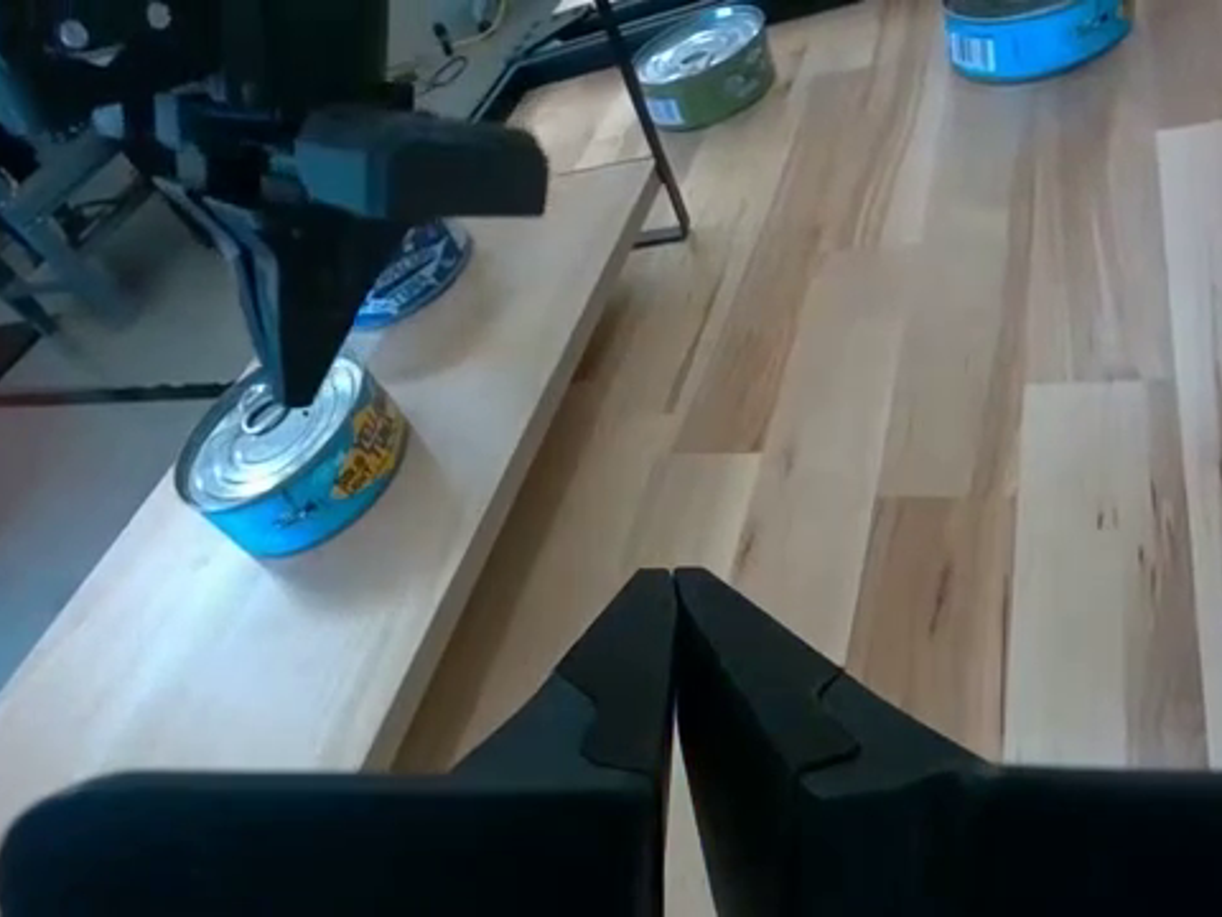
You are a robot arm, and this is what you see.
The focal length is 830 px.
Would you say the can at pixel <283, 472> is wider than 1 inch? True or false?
true
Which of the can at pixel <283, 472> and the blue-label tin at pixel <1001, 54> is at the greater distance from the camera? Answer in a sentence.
In terms of distance to the camera, between the can at pixel <283, 472> and the blue-label tin at pixel <1001, 54> the larger belongs to the blue-label tin.
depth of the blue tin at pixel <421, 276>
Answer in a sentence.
The blue tin at pixel <421, 276> is at a depth of 15.3 inches.
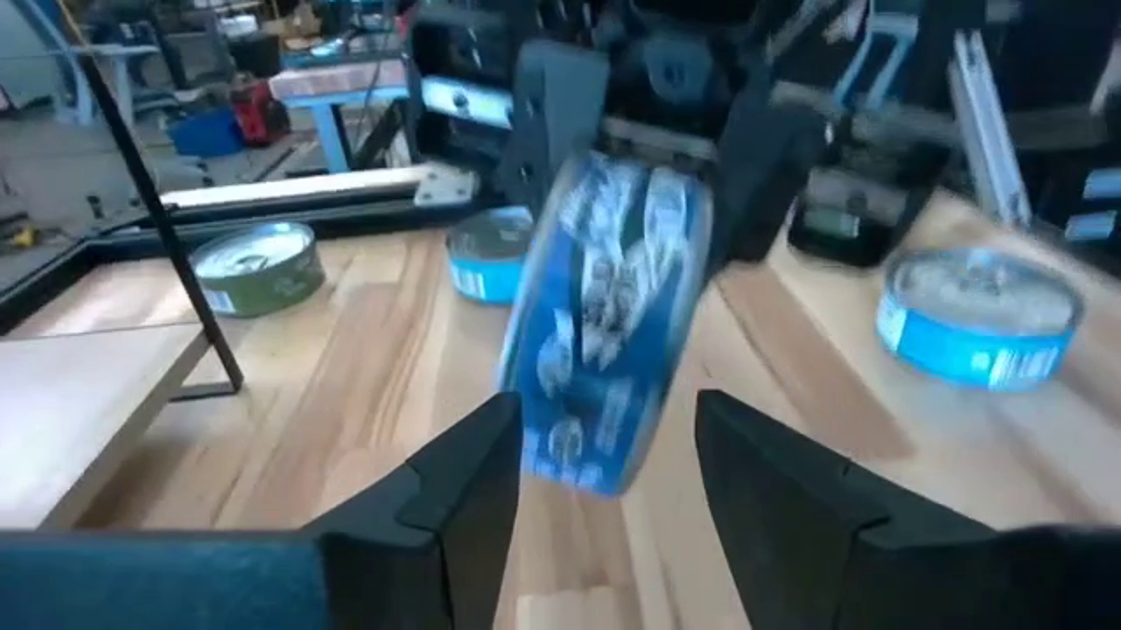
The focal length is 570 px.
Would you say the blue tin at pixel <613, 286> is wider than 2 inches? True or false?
false
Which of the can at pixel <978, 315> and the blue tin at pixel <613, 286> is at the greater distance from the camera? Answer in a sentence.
In terms of distance to the camera, between the can at pixel <978, 315> and the blue tin at pixel <613, 286> the larger belongs to the can.
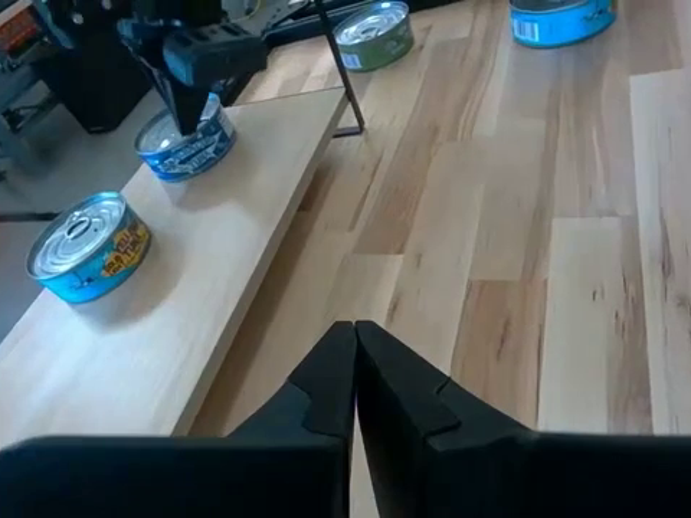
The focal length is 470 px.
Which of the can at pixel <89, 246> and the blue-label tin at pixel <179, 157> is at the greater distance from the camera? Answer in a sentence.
In terms of distance to the camera, between the can at pixel <89, 246> and the blue-label tin at pixel <179, 157> the larger belongs to the blue-label tin.
